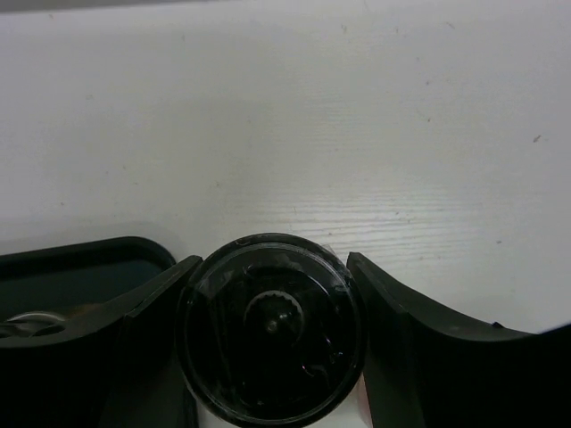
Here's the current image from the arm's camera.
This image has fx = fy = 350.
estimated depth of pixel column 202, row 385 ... 9.2 centimetres.
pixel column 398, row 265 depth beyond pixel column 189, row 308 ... 17.2 centimetres.
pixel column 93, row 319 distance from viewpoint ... 7.5 centimetres.
